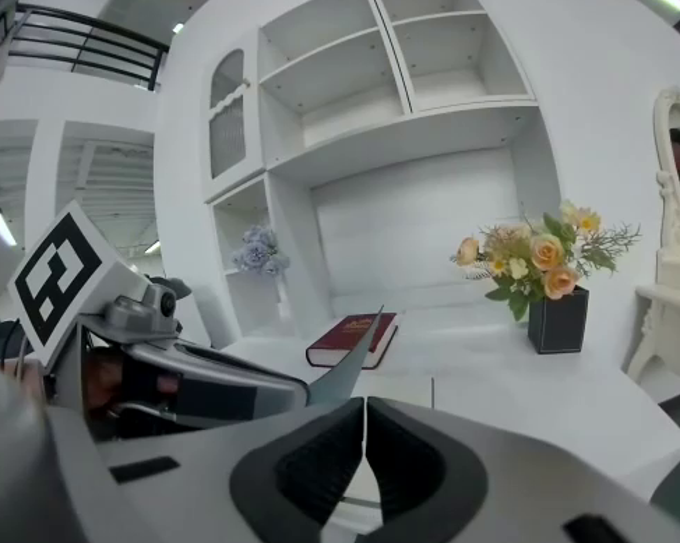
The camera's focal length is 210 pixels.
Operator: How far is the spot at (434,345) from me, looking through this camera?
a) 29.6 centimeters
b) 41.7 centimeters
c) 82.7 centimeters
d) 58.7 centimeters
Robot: b
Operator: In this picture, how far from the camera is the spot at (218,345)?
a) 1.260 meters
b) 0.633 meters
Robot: a
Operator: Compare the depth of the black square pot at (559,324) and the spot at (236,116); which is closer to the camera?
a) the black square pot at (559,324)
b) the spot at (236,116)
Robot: a
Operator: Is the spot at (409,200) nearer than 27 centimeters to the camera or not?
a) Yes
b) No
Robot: b
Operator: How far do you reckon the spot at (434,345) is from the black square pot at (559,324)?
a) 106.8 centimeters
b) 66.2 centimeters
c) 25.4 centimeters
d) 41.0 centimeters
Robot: c
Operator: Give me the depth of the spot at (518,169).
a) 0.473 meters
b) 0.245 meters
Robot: a
